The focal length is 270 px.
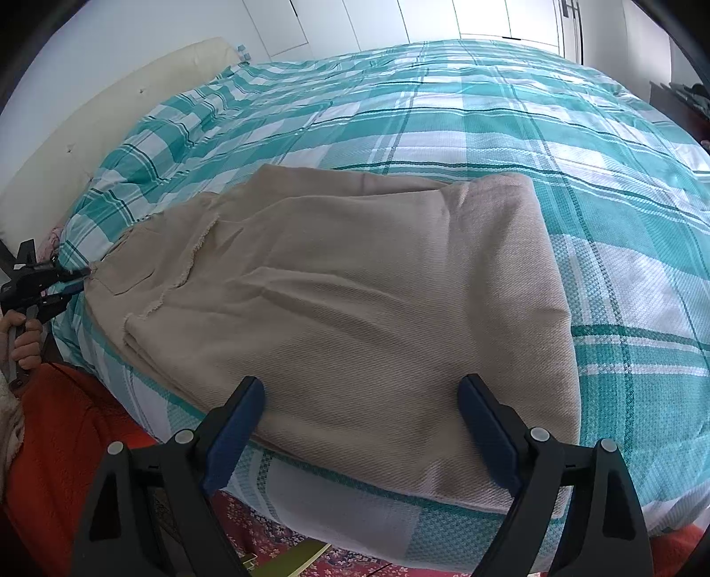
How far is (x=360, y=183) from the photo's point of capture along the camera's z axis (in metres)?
0.228

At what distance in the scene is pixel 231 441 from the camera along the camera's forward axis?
0.074 metres

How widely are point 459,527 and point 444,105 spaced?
458mm

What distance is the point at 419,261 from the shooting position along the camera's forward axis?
14.7 centimetres

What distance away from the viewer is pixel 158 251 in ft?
0.888

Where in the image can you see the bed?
(599, 187)

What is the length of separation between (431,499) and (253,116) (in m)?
0.833

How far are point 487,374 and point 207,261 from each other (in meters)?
0.238

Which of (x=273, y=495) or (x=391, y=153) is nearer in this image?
(x=273, y=495)

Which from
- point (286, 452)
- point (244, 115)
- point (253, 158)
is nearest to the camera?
point (286, 452)

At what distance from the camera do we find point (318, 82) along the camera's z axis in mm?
672

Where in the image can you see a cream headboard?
[111, 111]

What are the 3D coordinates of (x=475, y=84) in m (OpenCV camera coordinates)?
(0.217, -0.410, 0.349)

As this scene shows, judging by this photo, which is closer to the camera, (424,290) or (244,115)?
(424,290)

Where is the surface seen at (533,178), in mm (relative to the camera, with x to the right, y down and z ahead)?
(157, -114, 191)

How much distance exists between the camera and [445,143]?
25.2 cm

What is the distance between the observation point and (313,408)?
11.4 centimetres

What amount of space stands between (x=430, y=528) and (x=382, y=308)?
107mm

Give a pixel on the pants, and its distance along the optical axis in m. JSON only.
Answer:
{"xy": [355, 311], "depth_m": 0.136}

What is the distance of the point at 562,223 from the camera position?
0.154 metres
